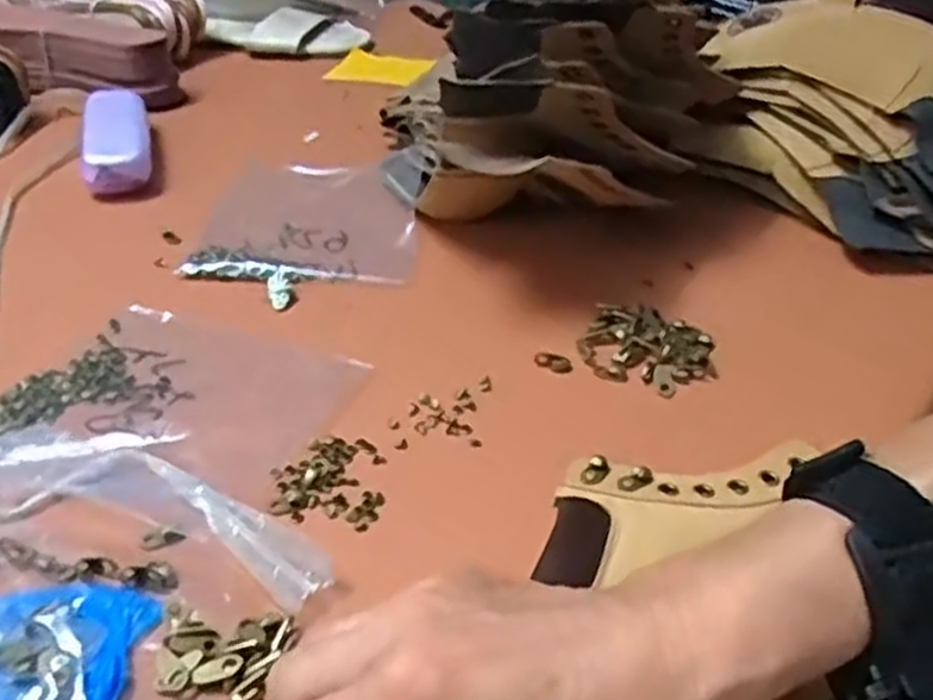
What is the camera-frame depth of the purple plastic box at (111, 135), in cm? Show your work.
Opposite edges: (116, 88), (116, 195)
Actual size across the line of sight ≈ 7.9 cm
Size in the image = 195 - 88 = 107 px
Focal length ≈ 920 px
Distance from the camera = focal length · actual size / size in the image = 920 · 7.9 / 107 = 67.9 cm
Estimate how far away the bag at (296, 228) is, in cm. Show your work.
Opposite edges: (176, 269), (412, 269)
Actual size across the line of sight ≈ 15.7 cm
Size in the image = 412 - 176 = 236 px
Distance from the camera = focal length · actual size / size in the image = 920 · 15.7 / 236 = 61.2 cm
